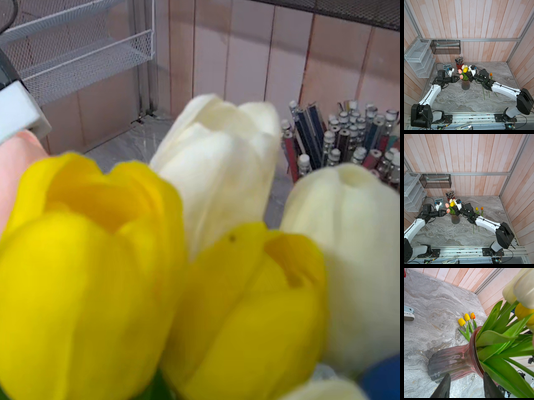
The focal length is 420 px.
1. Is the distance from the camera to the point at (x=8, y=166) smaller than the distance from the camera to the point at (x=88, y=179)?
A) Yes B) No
B) No
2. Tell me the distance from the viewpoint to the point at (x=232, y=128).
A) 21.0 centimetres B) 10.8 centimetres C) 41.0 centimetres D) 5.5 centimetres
B) 10.8 centimetres
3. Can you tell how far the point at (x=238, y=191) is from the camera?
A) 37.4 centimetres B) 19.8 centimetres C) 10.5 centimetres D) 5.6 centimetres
C) 10.5 centimetres
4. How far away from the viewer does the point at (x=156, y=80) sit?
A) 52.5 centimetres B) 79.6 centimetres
B) 79.6 centimetres
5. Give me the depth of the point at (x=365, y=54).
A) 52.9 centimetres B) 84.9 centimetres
A) 52.9 centimetres
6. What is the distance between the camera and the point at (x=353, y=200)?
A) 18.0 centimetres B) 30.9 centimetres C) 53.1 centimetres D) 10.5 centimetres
D) 10.5 centimetres
